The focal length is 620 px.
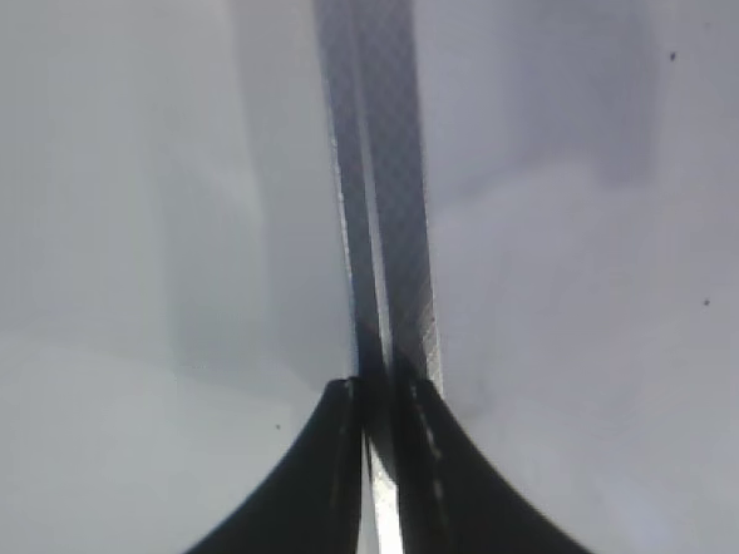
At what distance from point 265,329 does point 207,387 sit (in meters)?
0.018

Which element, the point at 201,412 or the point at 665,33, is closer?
the point at 665,33

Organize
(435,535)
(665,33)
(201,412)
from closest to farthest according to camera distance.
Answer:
(435,535)
(665,33)
(201,412)

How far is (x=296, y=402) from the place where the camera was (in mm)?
136

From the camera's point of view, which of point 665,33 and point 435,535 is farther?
point 665,33

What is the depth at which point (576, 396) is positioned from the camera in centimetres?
13.2

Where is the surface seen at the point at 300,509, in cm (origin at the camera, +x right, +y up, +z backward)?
(-0.8, -2.8, -7.5)

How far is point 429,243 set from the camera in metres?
0.121

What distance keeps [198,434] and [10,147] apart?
0.230 ft

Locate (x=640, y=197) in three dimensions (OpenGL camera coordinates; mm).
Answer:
(54, 16, -123)

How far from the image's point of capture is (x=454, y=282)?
125 mm

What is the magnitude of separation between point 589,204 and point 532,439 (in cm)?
5.1

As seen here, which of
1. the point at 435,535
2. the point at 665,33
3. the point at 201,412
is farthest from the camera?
the point at 201,412

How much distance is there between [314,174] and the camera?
0.403ft

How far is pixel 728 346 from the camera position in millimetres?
131

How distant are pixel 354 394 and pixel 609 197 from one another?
0.208ft

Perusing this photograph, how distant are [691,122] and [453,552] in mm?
96

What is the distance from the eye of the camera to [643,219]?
0.124 m

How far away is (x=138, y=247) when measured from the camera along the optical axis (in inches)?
4.99

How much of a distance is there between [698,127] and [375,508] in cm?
10.1

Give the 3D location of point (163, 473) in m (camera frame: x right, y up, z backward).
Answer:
(-0.046, -0.043, -0.139)

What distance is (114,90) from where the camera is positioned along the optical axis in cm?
12.0
